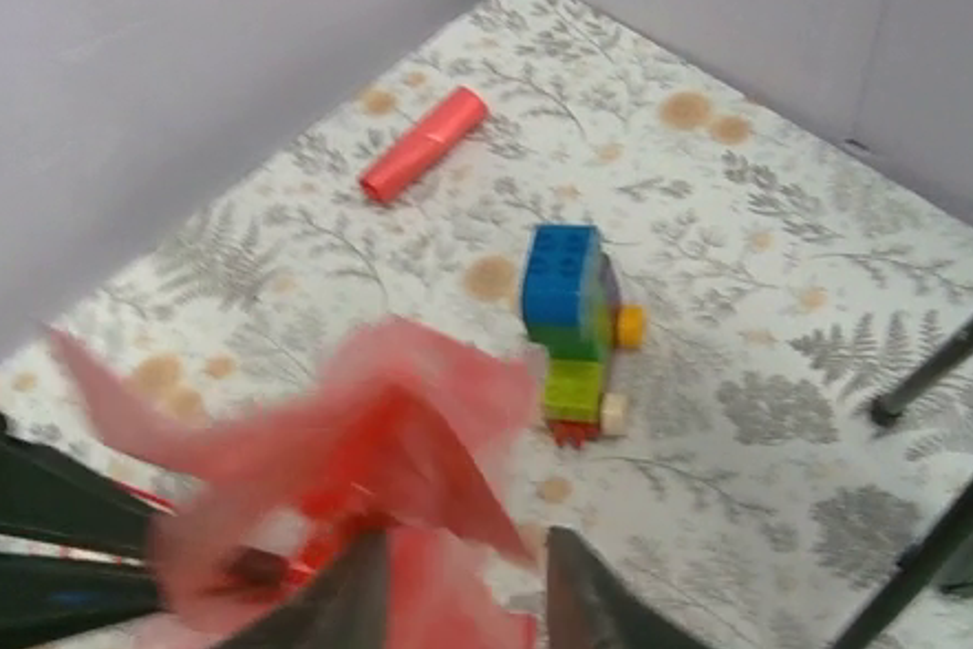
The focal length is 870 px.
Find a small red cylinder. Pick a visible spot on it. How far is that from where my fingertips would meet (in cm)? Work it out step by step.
Where the fingertips would meet: pixel (467, 549), depth ≈ 14.9 cm
Small red cylinder: pixel (418, 151), depth ≈ 67.5 cm
Forward = object depth − fingertip depth = 67.5 − 14.9 = 52.6 cm
Right of the fingertips ≈ -4.3 cm
Down from the fingertips ≈ -24.2 cm
Distance = √(forward² + right² + down²) = √(52.6² + (-4.3)² + (-24.2)²) = 58.1 cm
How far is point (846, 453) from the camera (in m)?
0.507
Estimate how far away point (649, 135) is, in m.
0.653
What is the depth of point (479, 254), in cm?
63.8
